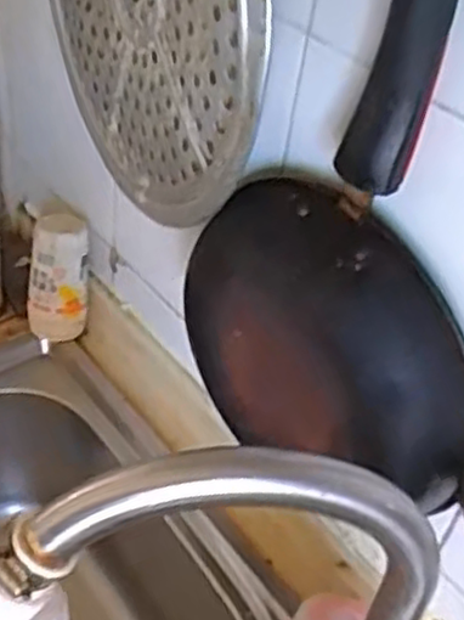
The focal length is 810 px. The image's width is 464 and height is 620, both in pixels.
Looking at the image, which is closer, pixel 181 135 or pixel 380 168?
pixel 380 168

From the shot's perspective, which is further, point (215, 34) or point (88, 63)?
point (88, 63)

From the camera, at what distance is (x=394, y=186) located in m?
0.43

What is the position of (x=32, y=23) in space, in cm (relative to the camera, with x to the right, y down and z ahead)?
(-19.5, -27.9, 76.7)

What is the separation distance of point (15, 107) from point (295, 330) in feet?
1.58

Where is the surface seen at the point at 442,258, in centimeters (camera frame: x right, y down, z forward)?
(11.0, -2.8, 43.6)

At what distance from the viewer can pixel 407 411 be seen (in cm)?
46.8

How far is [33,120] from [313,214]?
467mm

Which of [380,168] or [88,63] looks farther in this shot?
[88,63]

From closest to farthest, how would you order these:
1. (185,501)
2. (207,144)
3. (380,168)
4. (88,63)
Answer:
(185,501) → (380,168) → (207,144) → (88,63)

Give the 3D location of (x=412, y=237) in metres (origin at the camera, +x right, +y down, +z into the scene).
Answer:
(0.096, -0.039, 0.440)

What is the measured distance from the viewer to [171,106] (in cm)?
54.1

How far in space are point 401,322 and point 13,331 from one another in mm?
463

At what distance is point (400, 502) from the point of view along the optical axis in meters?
0.35

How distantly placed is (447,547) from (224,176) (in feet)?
0.90

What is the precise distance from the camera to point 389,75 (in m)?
0.41

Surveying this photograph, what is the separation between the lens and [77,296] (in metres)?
0.75

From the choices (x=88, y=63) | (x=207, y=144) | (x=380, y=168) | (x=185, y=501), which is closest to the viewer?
(x=185, y=501)

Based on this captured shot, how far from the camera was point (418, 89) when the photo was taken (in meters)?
0.41

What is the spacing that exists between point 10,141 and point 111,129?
0.817ft

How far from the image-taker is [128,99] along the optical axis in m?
0.59

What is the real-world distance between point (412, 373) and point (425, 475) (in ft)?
0.24

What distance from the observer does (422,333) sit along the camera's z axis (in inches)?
17.51
